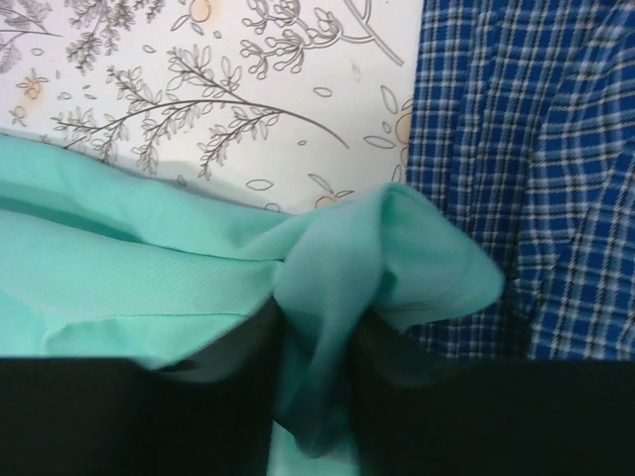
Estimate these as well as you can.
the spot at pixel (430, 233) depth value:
11.3 cm.
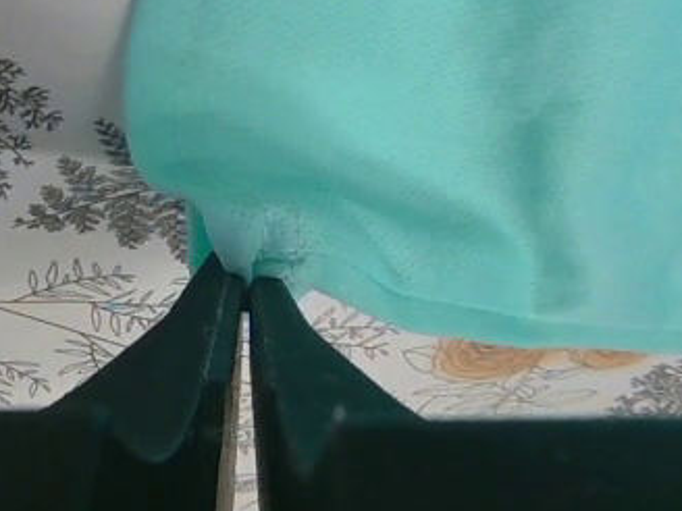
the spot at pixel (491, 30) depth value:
14.2 cm.
